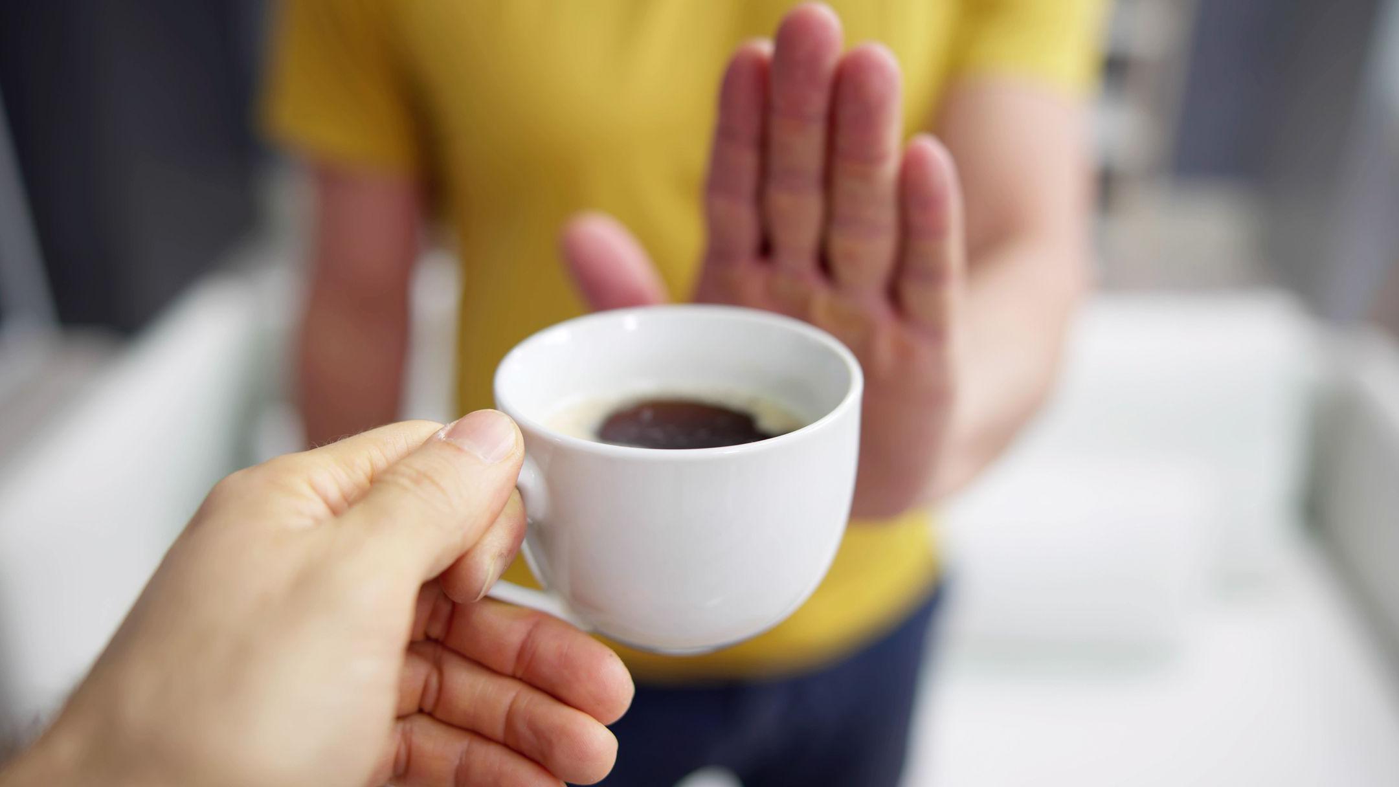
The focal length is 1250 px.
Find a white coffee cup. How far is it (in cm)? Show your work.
Position in the image: (682, 501)
Edges: (522, 604), (841, 344)
Size in the image = √((841 − 522)² + (604 − 344)²) = 412 px
Real size ≈ 9.1 cm
Depth = focal length × real size ÷ size in the image = 1250 × 9.1 ÷ 412 = 27.6 cm
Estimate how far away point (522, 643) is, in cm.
27.7
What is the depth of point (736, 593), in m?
0.274
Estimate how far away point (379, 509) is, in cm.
23.7
